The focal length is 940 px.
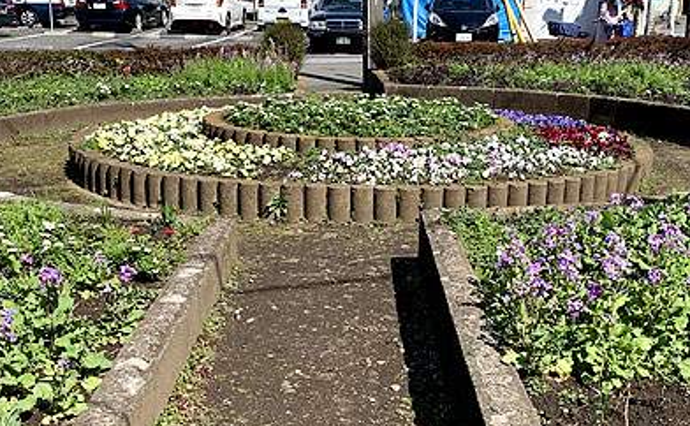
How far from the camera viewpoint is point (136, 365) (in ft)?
13.2

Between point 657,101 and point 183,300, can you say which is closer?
point 183,300

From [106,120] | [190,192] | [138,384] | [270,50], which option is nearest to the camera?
[138,384]

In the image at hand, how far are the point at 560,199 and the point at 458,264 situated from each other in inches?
107

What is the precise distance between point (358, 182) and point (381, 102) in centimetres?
221

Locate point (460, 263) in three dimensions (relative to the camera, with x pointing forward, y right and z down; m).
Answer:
(5.46, 0.67, 0.29)

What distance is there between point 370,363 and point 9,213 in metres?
2.54

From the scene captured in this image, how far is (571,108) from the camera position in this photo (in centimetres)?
1326

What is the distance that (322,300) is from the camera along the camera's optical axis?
6.01 meters

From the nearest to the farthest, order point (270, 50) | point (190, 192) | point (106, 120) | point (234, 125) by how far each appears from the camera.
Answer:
point (190, 192) < point (234, 125) < point (106, 120) < point (270, 50)

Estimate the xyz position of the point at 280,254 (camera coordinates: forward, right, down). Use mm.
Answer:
(6856, -469, 302)

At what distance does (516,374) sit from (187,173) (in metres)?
4.74

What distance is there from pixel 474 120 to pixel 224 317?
472cm

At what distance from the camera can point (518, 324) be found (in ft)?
13.7

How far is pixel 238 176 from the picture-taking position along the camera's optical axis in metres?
7.99

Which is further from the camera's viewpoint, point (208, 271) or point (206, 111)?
point (206, 111)

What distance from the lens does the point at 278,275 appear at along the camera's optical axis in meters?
6.43

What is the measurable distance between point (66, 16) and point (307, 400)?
34.1 metres

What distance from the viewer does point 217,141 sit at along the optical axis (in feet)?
29.5

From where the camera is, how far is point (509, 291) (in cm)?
452

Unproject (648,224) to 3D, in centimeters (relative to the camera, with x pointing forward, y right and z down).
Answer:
(535, 171, 7)

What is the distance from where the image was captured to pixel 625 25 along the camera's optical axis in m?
27.3

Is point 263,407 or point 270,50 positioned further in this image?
point 270,50
